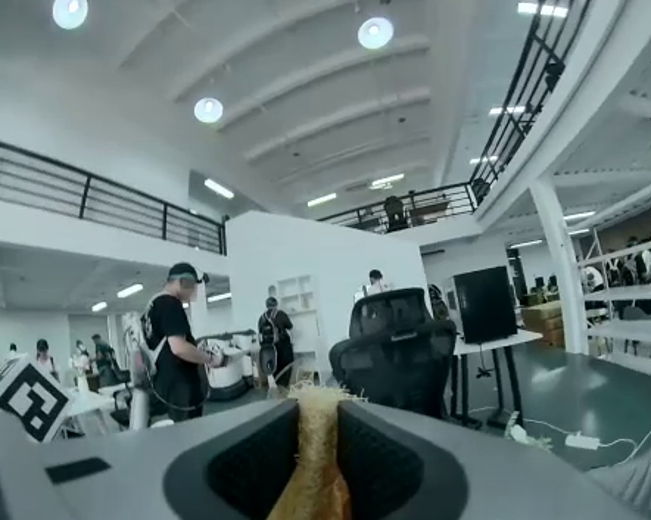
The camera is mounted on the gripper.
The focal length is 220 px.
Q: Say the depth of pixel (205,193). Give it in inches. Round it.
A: 202 inches or so.
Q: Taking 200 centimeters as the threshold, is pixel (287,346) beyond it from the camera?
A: yes
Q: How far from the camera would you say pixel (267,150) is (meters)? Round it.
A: I'd say 5.95 meters.
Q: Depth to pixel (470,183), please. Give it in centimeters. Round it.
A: Around 489 centimeters.
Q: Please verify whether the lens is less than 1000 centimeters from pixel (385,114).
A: yes
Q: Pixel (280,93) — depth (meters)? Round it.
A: I'd estimate 4.49 meters.
